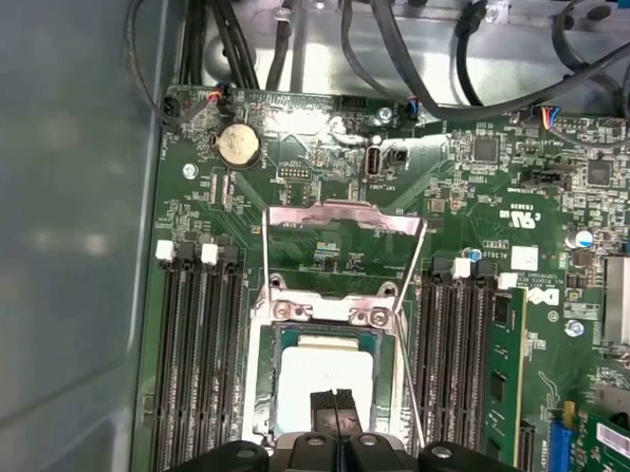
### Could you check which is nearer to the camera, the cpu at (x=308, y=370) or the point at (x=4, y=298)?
The point at (x=4, y=298), it seems.

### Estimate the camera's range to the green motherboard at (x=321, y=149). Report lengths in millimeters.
I'd say 209 millimeters.

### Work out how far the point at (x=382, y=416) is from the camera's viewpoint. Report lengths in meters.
That's 0.201 meters.

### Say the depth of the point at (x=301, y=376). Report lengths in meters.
It's about 0.195 meters away.

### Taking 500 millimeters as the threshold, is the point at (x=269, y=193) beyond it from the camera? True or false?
False

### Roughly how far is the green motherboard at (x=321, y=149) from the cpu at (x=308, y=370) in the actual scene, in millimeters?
They're about 107 millimeters apart.

